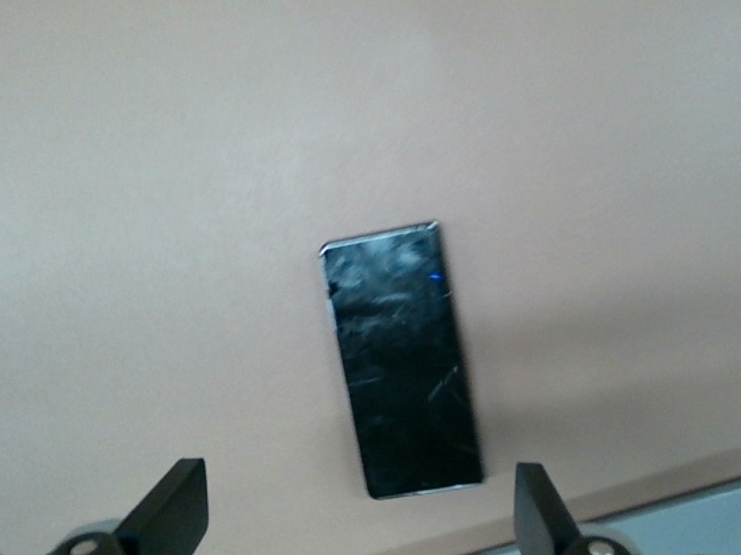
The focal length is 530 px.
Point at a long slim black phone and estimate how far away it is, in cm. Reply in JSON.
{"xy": [389, 293], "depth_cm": 30.6}
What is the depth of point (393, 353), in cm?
30.7
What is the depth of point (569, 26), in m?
0.297
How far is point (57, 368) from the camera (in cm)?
32.8
